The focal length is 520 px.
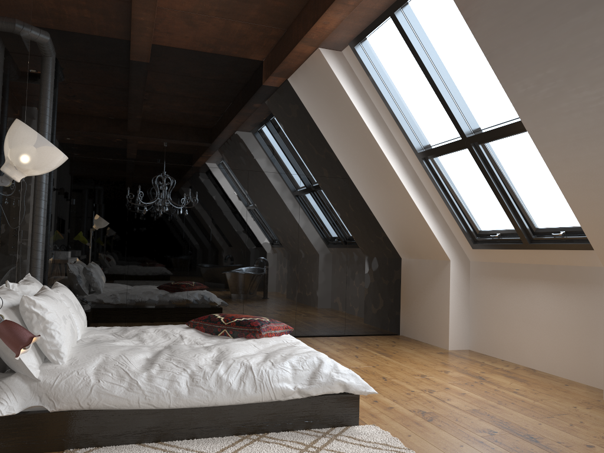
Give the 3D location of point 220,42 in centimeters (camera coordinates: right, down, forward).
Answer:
(-91, -207, 588)

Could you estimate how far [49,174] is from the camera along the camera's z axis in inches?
220

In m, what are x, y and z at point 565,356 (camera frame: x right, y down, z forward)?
(2.34, 1.15, 4.63)

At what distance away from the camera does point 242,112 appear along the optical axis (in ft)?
20.7

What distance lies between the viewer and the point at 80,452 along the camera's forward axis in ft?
8.56

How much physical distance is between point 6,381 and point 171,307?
3.34m

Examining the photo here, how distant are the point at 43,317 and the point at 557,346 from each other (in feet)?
13.8

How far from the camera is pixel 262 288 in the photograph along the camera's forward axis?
6.30 m

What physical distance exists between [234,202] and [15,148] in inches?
159

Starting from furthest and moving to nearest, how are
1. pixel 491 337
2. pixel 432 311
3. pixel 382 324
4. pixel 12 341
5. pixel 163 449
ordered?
pixel 382 324 → pixel 432 311 → pixel 491 337 → pixel 163 449 → pixel 12 341

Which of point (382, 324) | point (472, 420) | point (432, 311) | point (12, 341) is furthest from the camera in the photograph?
point (382, 324)

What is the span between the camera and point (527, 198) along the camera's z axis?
4695mm

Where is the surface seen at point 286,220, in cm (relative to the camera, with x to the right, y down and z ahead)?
(-18, -7, 643)

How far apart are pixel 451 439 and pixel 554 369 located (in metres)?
2.27

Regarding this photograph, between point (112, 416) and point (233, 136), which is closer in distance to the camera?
point (112, 416)

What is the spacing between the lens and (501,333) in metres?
5.44

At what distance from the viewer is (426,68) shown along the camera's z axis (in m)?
4.60

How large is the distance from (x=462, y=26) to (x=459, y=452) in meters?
3.09

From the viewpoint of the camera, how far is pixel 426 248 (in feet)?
20.2

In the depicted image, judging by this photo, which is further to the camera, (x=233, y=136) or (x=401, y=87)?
(x=233, y=136)

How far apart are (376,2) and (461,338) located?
12.1ft

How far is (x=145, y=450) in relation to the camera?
2.67 metres
